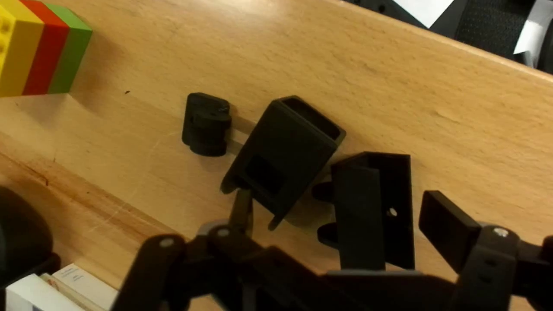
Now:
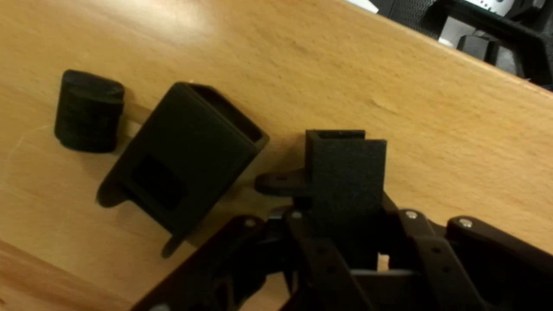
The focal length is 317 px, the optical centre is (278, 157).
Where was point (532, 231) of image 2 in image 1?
out of view
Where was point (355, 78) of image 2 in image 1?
[420, 93]
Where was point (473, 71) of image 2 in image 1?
[537, 84]
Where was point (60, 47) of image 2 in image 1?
[183, 74]
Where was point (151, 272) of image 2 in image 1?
hidden
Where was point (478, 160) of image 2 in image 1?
[539, 165]
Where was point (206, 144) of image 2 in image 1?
[295, 155]
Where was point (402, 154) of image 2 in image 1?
[463, 158]
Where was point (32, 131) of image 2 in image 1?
[165, 136]
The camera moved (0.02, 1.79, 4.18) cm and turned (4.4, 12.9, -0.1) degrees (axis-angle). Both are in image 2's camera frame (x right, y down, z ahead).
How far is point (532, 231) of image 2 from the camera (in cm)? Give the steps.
Same point in image 1: out of view, so can't triangulate
Estimated depth ≈ 17.0 cm
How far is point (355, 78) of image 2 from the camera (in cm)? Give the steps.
Same point in image 1: (420, 93)
Lens distortion: small
Corrected for the turn = (420, 93) rotated by (-4.4, -12.9, 0.1) degrees = (340, 122)
Parallax in y = 122 - 78 = 44 px
Pixels from centre = 122 - 157 = -35 px
Depth = (focal length · move down - pixels from centre · move ahead) / parallax = (317 · 1.79 - (-35) · 4.18) / 44 = (567.43 - (-146.3)) / 44 = 713.73 / 44 = 16.2 cm
